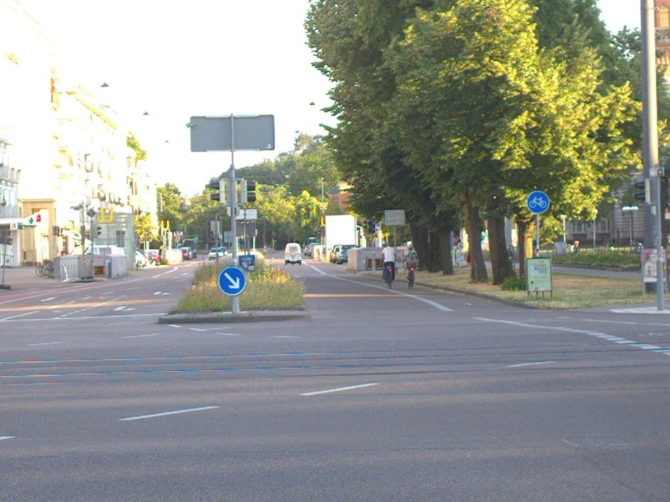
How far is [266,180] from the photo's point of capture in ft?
152

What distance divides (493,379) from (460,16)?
3931 cm

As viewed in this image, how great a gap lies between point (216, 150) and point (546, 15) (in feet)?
53.7

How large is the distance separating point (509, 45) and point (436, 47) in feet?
8.39

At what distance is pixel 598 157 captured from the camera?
61.9 metres

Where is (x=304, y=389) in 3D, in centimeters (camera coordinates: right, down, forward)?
(-32, 144, 2040)

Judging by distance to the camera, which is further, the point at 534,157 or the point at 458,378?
the point at 534,157

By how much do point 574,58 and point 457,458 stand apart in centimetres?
4818

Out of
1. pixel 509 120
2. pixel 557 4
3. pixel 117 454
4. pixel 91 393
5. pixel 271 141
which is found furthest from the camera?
pixel 557 4

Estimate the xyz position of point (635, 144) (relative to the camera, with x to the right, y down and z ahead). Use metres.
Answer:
(9.20, -3.24, 60.37)

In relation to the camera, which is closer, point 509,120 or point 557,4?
point 509,120

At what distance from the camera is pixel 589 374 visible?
21875mm

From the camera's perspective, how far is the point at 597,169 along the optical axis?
57.5 m

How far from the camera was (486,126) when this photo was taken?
59.9 m

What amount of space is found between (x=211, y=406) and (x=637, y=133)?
4410 centimetres

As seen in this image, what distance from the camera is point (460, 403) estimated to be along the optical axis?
61.9 feet

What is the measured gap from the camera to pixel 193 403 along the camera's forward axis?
1909 centimetres

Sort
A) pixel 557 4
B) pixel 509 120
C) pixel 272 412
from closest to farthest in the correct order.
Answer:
pixel 272 412, pixel 509 120, pixel 557 4

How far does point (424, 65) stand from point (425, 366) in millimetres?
42328

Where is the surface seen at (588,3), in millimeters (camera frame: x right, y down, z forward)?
(8777, -8530, 68390)

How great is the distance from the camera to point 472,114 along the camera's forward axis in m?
60.5

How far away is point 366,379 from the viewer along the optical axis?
21833mm

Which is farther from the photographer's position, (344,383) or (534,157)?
(534,157)
